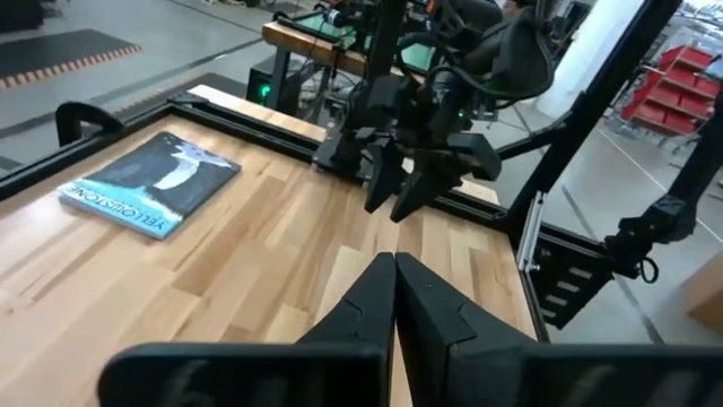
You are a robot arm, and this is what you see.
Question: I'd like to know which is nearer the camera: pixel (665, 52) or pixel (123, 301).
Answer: Pixel (123, 301), it seems.

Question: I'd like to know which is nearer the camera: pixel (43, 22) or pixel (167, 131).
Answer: Pixel (167, 131), it seems.

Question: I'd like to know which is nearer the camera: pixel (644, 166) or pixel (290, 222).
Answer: Pixel (290, 222), it seems.

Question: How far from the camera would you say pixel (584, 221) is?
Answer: Looks like 2.93 m.

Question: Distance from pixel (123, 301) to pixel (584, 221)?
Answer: Around 3.26 m.

